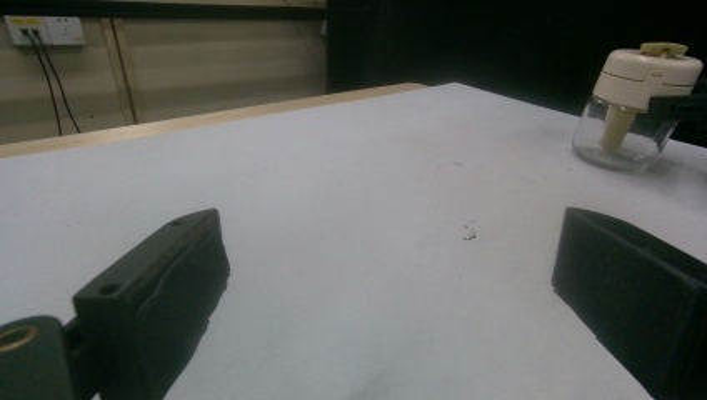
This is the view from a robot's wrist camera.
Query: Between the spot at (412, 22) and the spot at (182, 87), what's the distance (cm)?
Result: 93.2
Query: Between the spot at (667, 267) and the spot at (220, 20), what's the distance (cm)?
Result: 163.2
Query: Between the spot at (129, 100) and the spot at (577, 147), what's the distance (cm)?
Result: 146.5
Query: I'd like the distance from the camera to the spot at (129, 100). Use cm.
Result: 133.8
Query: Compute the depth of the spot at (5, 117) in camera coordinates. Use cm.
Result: 111.7
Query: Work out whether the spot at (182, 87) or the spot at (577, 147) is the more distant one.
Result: spot at (182, 87)
